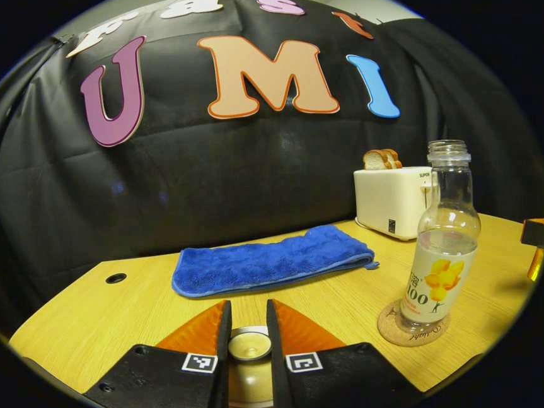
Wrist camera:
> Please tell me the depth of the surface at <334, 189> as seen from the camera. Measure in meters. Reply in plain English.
In camera coordinates, the surface at <334, 189> has a depth of 0.516m.
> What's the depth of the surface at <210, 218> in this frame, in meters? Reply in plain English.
The photo places the surface at <210, 218> at a depth of 0.464m.
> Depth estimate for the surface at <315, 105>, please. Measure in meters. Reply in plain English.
From the look of it, the surface at <315, 105> is 0.458m from the camera.
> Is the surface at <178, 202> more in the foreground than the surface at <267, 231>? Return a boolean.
True
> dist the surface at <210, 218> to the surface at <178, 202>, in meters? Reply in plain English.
The surface at <178, 202> lies at a distance from the surface at <210, 218> of about 0.090m.
